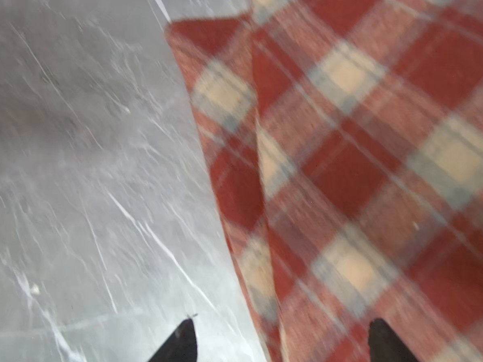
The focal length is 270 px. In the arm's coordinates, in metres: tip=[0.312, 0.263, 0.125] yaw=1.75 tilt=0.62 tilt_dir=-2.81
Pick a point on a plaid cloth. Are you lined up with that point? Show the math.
Plaid cloth: pixel (384, 108)
Where the gripper would land if lowered straight down: (293, 277)
Offset right in the picture ≈ 0.065 m
Offset up in the picture ≈ 0.109 m
Picture right, in the arm's axes = (cos(yaw), sin(yaw)) = (cos(1.75), sin(1.75)) = (-0.178, 0.984)
Picture up, in the arm's axes = (-sin(yaw), cos(yaw)) = (-0.984, -0.178)
Move = offset right × picture right + offset up × picture up = 0.065 × (-0.178, 0.984) + 0.109 × (-0.984, -0.178) = (-0.119, 0.045) m
New position = tip + move = (0.312, 0.263) + (-0.119, 0.045) = (0.193, 0.308) m
Distance to move = √((-0.119)² + 0.045²) = 0.127 m
Lined up (within 0.02 m)? 0.127 ≥ 0.02, so no
